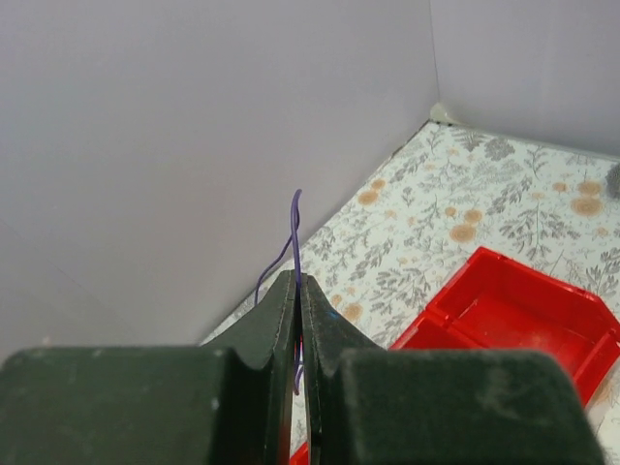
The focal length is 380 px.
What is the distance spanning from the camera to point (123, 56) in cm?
42.4

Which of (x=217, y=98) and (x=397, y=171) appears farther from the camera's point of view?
(x=397, y=171)

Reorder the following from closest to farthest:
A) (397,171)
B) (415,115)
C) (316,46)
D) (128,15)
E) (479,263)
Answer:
(128,15) → (479,263) → (316,46) → (397,171) → (415,115)

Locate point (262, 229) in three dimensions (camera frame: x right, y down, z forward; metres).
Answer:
(-0.070, -0.012, 0.658)

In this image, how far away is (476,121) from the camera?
83.0 centimetres

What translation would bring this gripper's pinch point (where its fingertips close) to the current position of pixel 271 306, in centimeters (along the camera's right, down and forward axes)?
(-0.7, 0.1, -4.4)

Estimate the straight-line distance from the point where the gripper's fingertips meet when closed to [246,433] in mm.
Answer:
107

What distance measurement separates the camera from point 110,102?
433 millimetres

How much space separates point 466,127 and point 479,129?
0.033 meters

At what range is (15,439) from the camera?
2.9 cm

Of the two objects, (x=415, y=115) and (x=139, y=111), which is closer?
(x=139, y=111)

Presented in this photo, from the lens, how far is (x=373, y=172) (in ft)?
2.630

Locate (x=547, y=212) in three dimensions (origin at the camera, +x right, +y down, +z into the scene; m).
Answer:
(0.385, -0.037, 0.590)

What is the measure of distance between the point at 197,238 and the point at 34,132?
24.8cm

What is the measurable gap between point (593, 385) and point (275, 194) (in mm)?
491

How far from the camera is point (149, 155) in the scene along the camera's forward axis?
0.485 m

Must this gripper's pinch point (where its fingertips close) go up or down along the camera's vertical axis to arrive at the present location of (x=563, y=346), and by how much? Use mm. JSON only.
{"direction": "down", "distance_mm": 116}

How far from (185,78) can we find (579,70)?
23.94 inches

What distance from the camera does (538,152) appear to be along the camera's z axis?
0.680 m

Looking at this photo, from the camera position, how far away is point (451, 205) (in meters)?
0.668

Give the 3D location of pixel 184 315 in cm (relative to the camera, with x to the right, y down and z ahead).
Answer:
(-19.3, 12.9, 62.0)

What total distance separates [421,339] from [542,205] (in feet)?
1.068

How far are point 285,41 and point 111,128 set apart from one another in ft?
0.907

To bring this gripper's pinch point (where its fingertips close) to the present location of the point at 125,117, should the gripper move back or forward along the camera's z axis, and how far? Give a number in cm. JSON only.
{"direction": "forward", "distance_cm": 30.0}

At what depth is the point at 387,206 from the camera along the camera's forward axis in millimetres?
722

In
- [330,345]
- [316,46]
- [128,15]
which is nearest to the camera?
[330,345]

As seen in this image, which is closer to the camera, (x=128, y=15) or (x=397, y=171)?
(x=128, y=15)
